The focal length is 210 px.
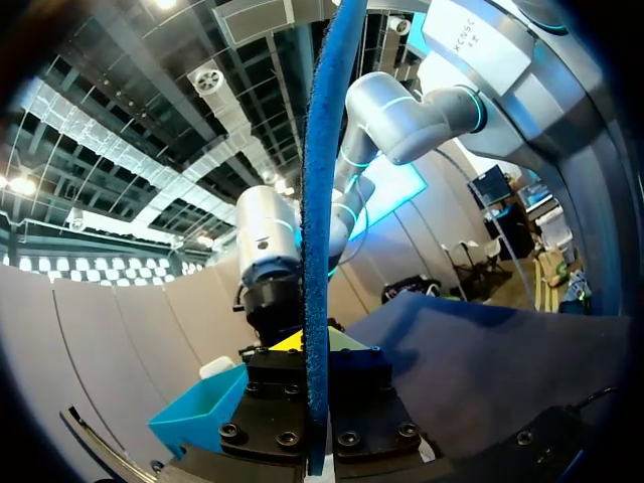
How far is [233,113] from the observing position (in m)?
3.155

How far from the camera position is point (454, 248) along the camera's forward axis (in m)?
1.716

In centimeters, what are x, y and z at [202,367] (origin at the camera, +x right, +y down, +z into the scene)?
(-126.5, 130.4, 176.9)

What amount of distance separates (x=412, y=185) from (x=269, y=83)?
12.587ft

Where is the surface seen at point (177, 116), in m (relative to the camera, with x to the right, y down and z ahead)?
(-2.672, -2.447, 2.760)

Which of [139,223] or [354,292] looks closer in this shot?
[354,292]

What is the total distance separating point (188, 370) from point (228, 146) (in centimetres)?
409.9

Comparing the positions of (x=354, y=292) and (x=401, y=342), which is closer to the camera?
(x=401, y=342)

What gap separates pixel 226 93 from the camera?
8.667ft

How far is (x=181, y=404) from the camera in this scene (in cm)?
44.8

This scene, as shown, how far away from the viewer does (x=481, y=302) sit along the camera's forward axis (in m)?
1.532

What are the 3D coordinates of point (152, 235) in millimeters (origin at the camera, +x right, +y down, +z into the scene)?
(-4665, -300, 4578)

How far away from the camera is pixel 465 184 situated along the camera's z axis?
2025 mm

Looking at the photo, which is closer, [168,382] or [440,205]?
[168,382]

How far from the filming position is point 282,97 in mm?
3899

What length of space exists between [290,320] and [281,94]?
5.082 meters

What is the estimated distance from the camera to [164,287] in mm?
2020

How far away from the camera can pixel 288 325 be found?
24.0cm

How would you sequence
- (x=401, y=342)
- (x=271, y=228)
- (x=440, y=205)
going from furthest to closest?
(x=440, y=205) > (x=401, y=342) > (x=271, y=228)

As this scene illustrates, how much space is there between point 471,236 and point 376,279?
1225mm

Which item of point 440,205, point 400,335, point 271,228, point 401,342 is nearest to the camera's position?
point 271,228

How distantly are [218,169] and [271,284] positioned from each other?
5.672m

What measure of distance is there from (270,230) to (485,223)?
101.34 inches
